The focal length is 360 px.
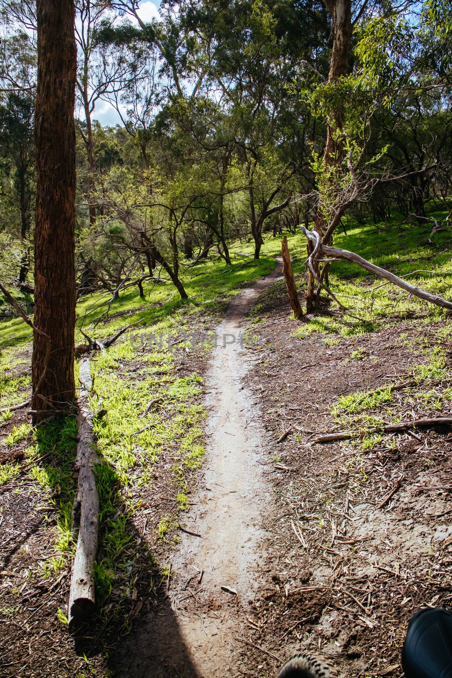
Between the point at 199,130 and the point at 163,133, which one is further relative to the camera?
the point at 163,133

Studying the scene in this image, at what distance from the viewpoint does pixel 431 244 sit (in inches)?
503

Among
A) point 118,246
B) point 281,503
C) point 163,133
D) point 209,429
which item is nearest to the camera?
point 281,503

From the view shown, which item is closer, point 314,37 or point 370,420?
point 370,420

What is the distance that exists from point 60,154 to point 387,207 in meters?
29.2

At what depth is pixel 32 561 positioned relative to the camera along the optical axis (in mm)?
3332

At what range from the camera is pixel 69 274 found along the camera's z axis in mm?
5578

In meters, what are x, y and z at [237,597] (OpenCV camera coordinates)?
(0.09, 2.06, 2.85)

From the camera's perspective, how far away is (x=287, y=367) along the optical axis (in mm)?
6723

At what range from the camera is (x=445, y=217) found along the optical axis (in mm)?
17250

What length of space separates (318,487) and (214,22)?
27.3 meters

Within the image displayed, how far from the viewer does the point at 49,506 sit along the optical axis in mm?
3988

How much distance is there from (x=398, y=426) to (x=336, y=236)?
19738mm

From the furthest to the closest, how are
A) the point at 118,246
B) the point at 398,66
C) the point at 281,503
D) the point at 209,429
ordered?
the point at 118,246 → the point at 398,66 → the point at 209,429 → the point at 281,503

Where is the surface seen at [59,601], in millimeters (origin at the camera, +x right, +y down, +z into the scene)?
(-1375, 2171, 2943)

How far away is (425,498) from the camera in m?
3.15

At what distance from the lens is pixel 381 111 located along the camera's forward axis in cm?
905

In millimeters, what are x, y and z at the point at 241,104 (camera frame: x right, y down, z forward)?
(915, -13657, 20797)

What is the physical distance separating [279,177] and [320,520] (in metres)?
19.7

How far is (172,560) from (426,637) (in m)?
2.17

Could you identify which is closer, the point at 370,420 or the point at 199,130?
the point at 370,420

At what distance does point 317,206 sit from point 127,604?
8.45 metres

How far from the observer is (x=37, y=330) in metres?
5.46
